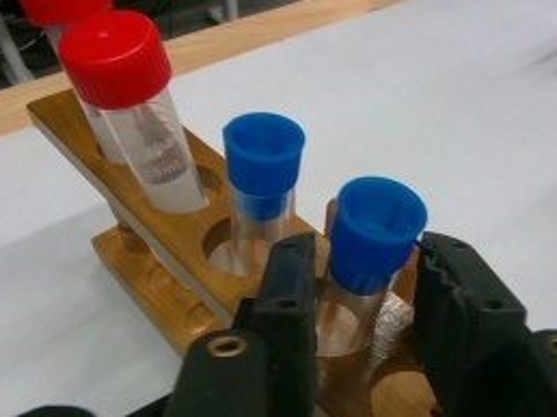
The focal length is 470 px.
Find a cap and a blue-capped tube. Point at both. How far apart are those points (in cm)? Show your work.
Cap: at (109, 50), depth ≈ 9.4 cm
Blue-capped tube: at (378, 223), depth ≈ 8.5 cm
Offset across the image ≈ 6.4 cm
Depth offset = 9.4 − 8.5 = 0.9 cm
Distance = √(offset across the image² + depth offset²) = √(6.4² + 0.9²) = 6.5 cm
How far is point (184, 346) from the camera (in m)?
0.18
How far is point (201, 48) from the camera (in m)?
0.42
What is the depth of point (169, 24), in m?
1.80
